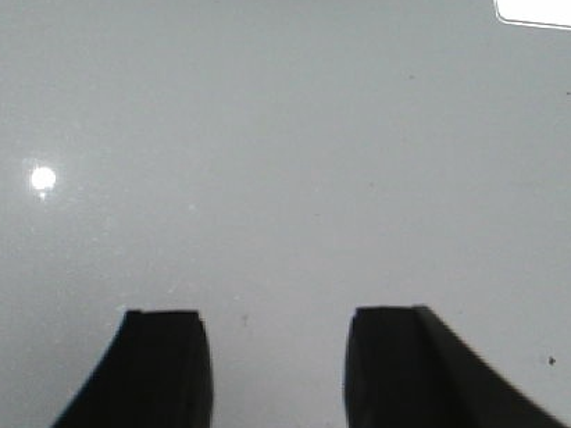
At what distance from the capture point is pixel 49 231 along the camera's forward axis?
344 millimetres

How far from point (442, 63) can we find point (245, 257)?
0.598ft

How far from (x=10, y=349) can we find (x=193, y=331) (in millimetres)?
241

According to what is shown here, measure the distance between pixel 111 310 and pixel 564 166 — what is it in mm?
263

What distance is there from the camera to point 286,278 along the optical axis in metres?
0.347

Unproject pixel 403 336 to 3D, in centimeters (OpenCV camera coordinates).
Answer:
(1.8, 1.9, 10.8)

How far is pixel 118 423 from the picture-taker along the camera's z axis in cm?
8.4

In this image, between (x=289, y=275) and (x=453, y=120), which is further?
(x=453, y=120)

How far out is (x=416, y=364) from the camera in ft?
0.332

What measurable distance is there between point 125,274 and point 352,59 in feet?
0.629

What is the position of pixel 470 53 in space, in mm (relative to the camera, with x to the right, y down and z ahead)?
(116, -101, 432)

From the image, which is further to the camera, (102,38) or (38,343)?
(102,38)

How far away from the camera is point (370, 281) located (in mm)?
351

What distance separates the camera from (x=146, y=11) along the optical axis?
1.378ft

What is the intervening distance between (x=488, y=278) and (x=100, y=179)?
0.685 ft

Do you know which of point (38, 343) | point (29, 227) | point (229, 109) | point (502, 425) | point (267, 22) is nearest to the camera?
point (502, 425)

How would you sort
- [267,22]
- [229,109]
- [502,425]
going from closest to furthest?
[502,425], [229,109], [267,22]

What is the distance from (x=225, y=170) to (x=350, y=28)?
0.134m

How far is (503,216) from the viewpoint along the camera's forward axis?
14.87 inches

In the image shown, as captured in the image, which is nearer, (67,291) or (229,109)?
(67,291)

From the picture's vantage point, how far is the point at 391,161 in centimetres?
38.6

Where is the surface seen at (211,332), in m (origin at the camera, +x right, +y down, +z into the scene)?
(-0.035, 0.057, 0.330)

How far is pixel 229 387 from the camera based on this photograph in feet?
1.046
